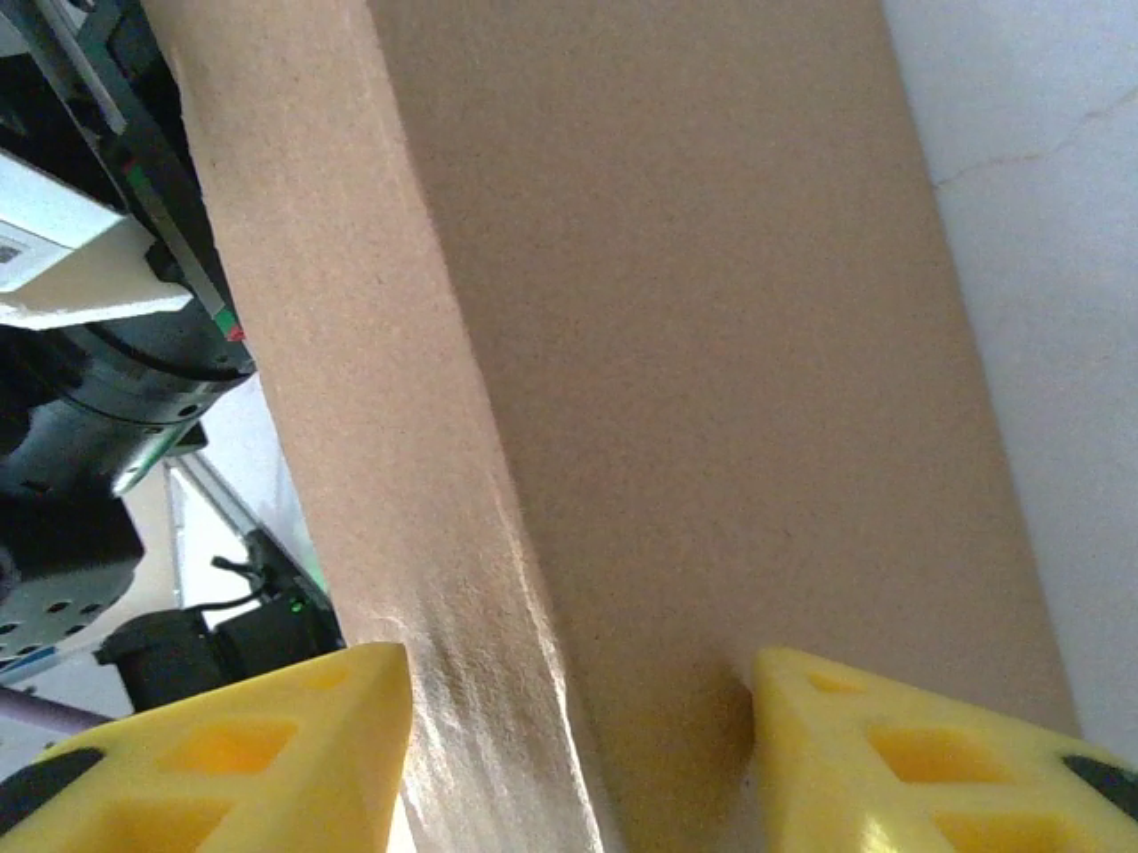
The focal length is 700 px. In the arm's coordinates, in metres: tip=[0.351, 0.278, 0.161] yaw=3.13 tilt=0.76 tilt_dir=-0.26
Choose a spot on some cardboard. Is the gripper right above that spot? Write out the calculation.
Cardboard: at (594, 285)
Spot straight below the gripper: (575, 676)
Error right in the picture: about -0.002 m
Error up in the picture: about 0.051 m
Picture right, in the arm's axes = (cos(yaw), sin(yaw)) = (cos(3.13), sin(3.13)) = (-1.000, 0.012)
Picture up, in the arm's axes = (-sin(yaw), cos(yaw)) = (-0.012, -1.000)
Move = error right * picture right + error up * picture up = -0.002 * (-1.000, 0.012) + 0.051 * (-0.012, -1.000) = (0.001, -0.051) m
Target = tip + move = (0.351, 0.278) + (0.001, -0.051) = (0.352, 0.227) m
Distance to move = sqrt(0.001^2 + (-0.051)^2) = 0.051 m
Lined up (within 0.02 m)? 0.051 >= 0.02, so no
